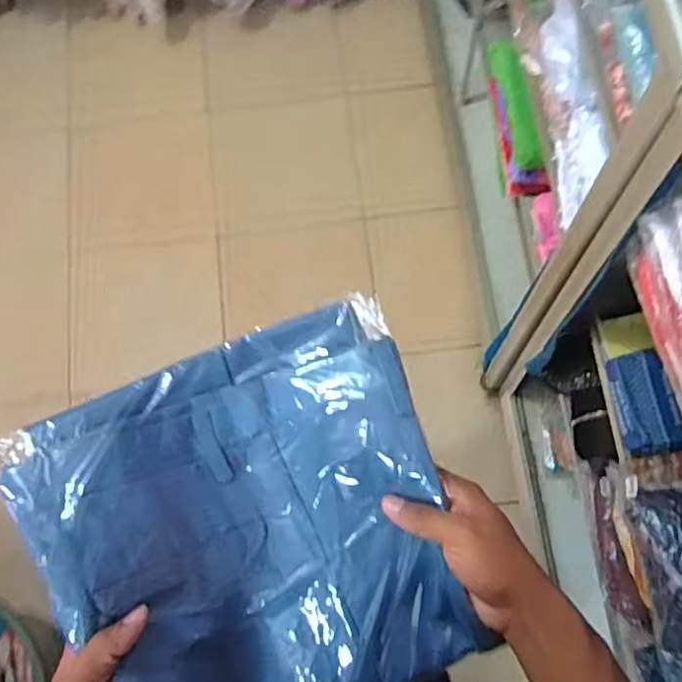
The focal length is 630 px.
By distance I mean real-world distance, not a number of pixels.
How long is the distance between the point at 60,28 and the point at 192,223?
802 millimetres

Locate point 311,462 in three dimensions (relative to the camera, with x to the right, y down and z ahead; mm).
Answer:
(-22, 94, 473)

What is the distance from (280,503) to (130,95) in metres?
1.73

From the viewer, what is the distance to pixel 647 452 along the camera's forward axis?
2.831 feet

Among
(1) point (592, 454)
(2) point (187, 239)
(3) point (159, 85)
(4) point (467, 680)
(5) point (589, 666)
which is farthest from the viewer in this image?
(3) point (159, 85)

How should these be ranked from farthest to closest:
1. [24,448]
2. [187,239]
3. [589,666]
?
1. [187,239]
2. [24,448]
3. [589,666]

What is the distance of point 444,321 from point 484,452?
342 mm

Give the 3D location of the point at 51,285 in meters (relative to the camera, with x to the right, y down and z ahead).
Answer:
(-0.759, -0.141, 1.699)

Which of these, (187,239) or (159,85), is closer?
(187,239)

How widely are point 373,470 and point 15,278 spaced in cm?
153.8

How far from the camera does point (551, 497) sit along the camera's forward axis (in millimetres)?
1315

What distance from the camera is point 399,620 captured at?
0.46m

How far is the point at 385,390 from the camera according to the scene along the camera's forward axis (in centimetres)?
46.6

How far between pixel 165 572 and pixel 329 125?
5.279 ft

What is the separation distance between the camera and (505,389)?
137.9 cm

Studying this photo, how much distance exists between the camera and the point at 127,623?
40.0 cm

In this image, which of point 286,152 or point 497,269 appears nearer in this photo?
point 497,269

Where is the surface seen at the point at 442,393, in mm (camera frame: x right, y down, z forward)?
(253, 134, 1551)

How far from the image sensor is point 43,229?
5.737ft

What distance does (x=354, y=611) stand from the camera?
0.45 meters

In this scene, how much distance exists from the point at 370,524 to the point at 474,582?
0.09m

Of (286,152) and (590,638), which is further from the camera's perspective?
(286,152)

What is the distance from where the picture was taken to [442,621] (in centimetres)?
45.8
